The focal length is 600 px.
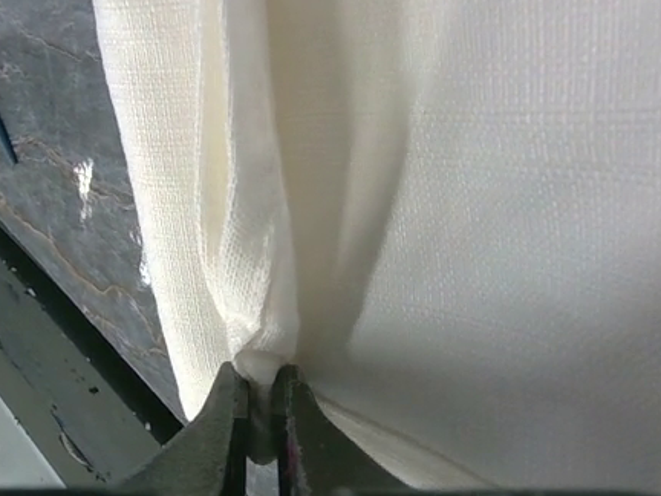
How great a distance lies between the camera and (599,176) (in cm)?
9.5

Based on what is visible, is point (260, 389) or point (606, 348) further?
point (260, 389)

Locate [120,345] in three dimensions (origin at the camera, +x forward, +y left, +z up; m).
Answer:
(0.220, 0.080, -0.037)

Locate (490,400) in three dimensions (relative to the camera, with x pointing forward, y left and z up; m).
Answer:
(0.120, -0.031, -0.030)

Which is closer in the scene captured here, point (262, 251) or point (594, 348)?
point (594, 348)

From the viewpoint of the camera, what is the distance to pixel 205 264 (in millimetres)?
149

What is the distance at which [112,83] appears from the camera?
6.21 inches

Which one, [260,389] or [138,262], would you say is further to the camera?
[138,262]

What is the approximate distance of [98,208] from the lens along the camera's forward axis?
19.9 centimetres

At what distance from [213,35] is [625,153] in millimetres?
87

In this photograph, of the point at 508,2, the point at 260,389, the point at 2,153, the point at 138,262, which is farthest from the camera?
the point at 2,153

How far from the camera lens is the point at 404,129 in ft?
0.374

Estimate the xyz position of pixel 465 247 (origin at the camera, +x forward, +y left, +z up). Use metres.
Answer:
(0.113, -0.025, 0.000)

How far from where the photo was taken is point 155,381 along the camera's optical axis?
0.688 feet

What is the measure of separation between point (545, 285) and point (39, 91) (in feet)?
0.582

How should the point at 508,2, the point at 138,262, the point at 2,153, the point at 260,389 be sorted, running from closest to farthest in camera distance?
the point at 508,2 → the point at 260,389 → the point at 138,262 → the point at 2,153

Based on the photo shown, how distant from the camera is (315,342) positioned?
14.6 cm

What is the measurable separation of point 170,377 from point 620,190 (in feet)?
0.514

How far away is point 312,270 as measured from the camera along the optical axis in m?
0.140

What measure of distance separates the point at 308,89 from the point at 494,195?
0.045m

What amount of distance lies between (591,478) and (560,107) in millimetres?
66

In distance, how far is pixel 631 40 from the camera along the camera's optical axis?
3.46 inches
